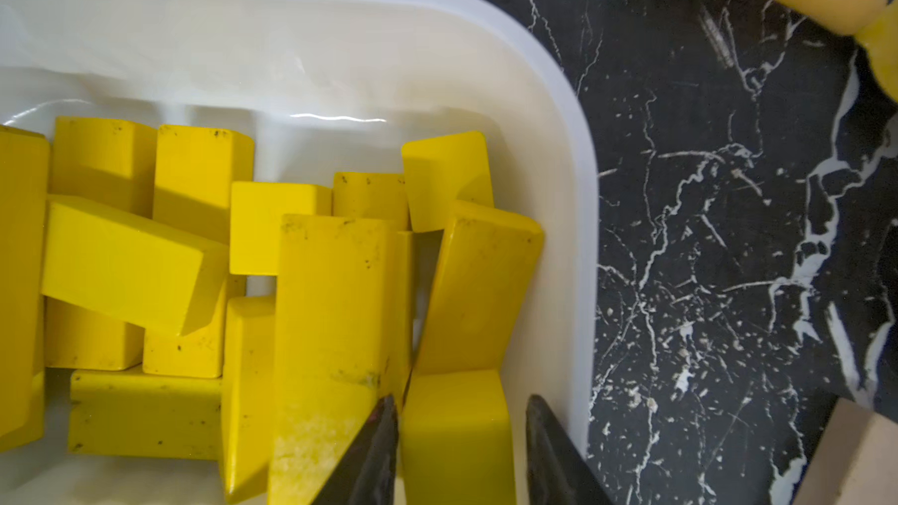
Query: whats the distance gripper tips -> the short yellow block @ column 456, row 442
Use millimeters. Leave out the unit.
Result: 8
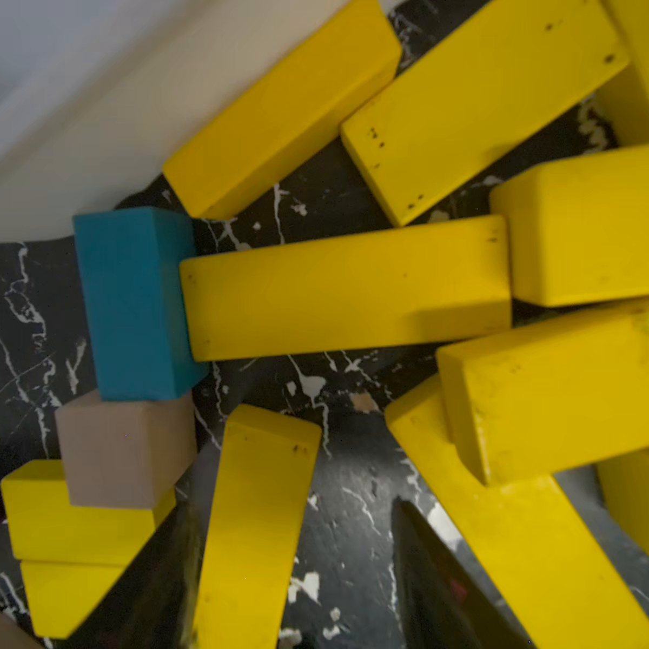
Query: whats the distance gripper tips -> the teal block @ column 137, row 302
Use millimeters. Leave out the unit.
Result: 69
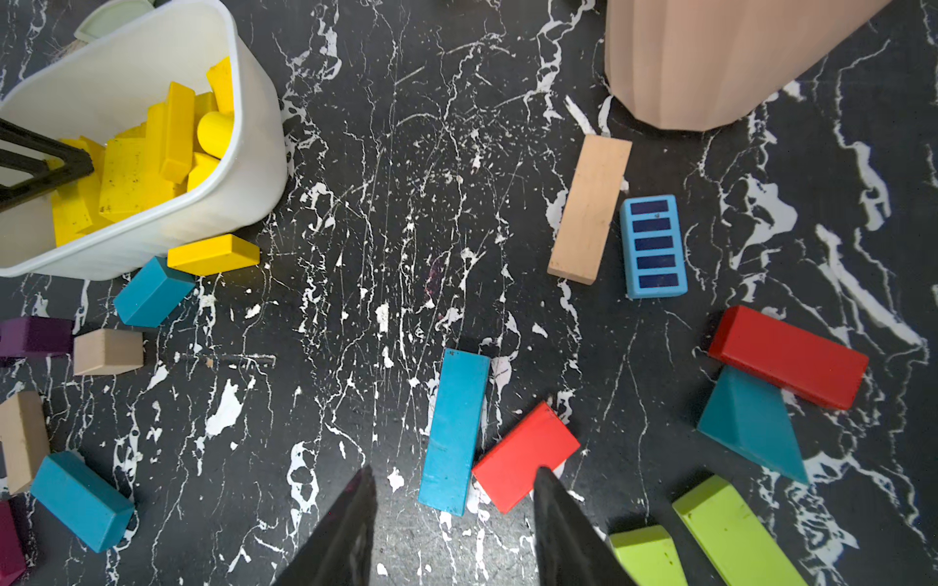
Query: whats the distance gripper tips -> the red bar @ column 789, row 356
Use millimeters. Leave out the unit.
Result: 195
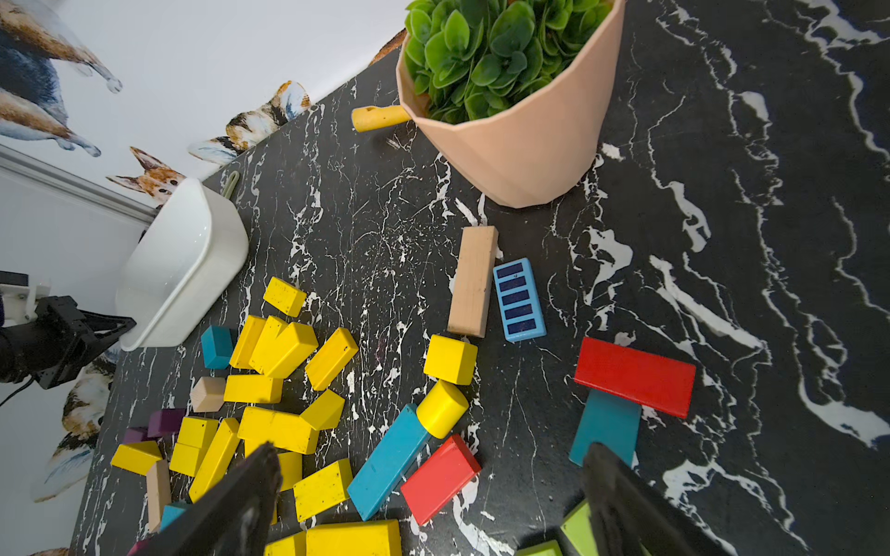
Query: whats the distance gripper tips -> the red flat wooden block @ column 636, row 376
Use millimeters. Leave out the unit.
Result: 158
